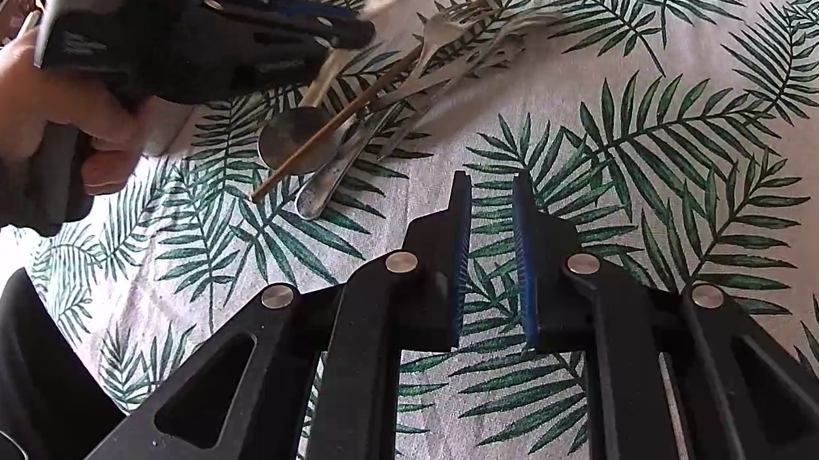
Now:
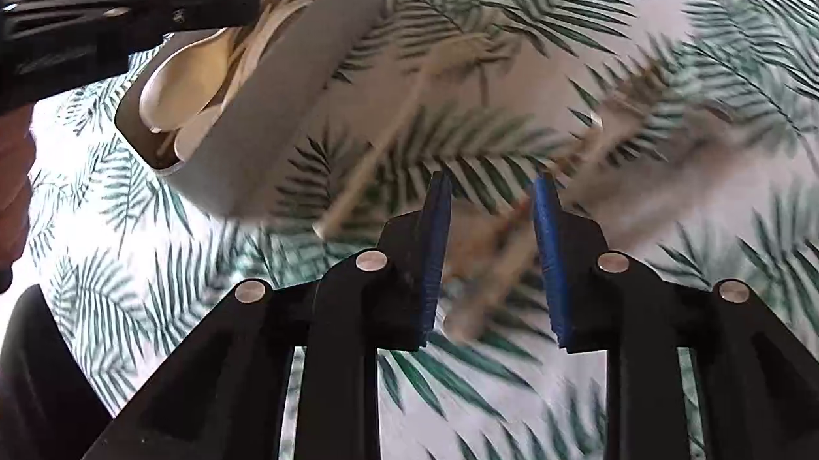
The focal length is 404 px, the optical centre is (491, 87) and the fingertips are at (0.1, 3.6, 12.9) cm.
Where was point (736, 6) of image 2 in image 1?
out of view
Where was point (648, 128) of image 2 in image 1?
[478, 42]
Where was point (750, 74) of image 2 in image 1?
out of view
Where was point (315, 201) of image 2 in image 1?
[221, 129]
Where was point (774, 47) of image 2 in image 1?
out of view
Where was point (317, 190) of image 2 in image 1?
[223, 121]
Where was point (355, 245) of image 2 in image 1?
[245, 156]
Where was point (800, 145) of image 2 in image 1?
[639, 45]
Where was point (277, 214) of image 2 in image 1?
[194, 144]
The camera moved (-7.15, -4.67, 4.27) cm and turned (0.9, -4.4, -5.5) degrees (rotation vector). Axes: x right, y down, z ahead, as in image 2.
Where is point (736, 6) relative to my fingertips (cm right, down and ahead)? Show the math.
In image 1: out of view, so can't triangulate
Depth by eye ~ 26.3 cm
Right of the camera ~ 18.7 cm
Down from the camera ~ -6.1 cm
Offset = (right, down, depth) - fingertips = (18.7, -6.1, 26.3) - (0.1, 3.6, 12.9) = (18.6, -9.7, 13.4) cm
Is that point where the fingertips would close? no
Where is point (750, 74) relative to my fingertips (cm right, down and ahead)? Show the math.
In image 1: out of view, so can't triangulate
Depth by eye ~ 22.2 cm
Right of the camera ~ 16.7 cm
Down from the camera ~ -0.8 cm
Offset = (right, down, depth) - fingertips = (16.7, -0.8, 22.2) - (0.1, 3.6, 12.9) = (16.6, -4.4, 9.3) cm
Is that point where the fingertips would close? no
